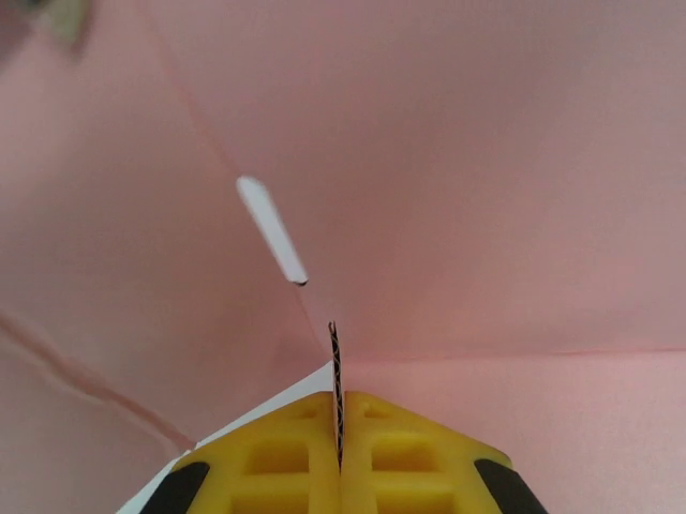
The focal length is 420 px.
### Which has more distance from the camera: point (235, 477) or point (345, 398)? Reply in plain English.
The more distant is point (345, 398).

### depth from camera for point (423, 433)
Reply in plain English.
Around 72mm.

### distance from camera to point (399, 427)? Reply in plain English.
It's 73mm away.

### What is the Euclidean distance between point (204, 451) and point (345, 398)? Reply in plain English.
Around 30mm.

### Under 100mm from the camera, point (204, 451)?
Yes

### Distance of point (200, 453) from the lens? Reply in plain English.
I'd estimate 66mm.

